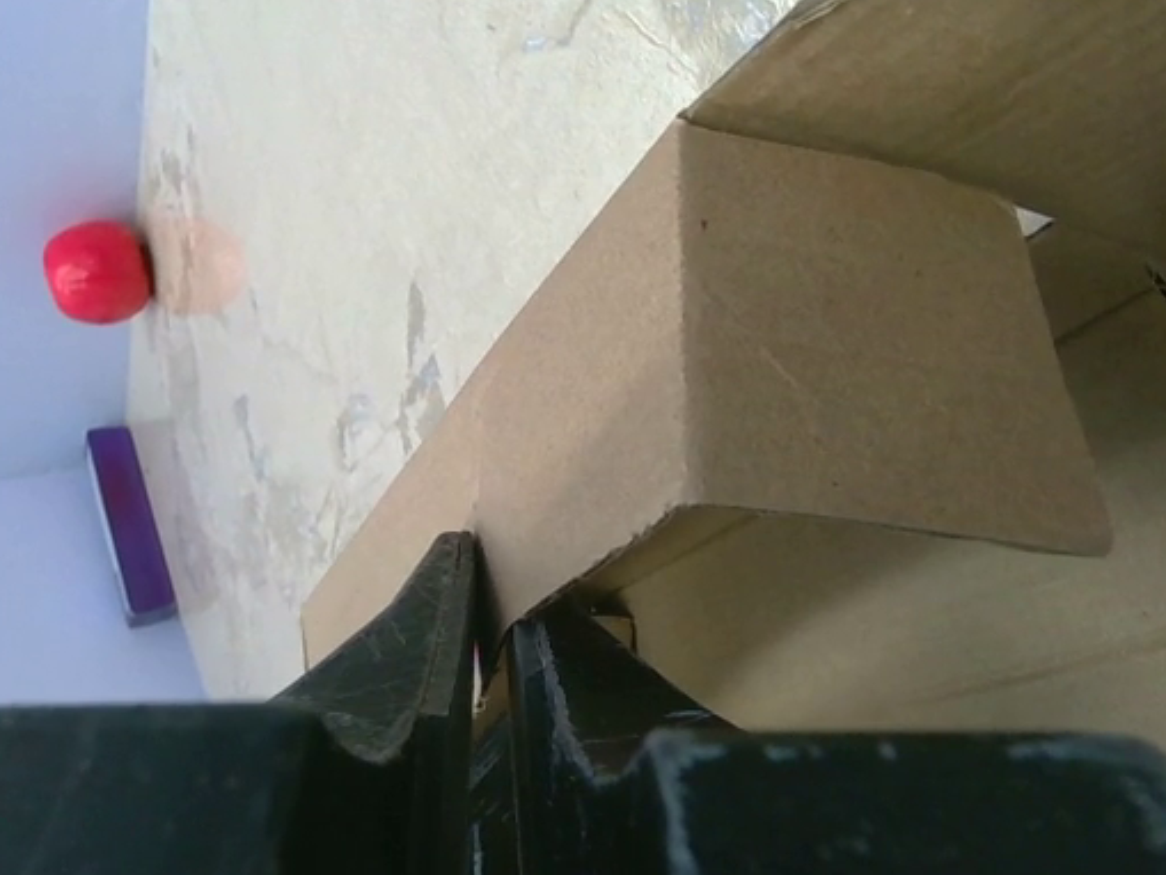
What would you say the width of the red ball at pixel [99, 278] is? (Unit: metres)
0.070 m.

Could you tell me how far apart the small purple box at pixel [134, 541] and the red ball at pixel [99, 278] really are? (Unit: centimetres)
28.3 cm.

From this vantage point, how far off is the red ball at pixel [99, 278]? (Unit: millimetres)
647 mm.

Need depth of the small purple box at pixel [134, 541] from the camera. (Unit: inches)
32.7 in.

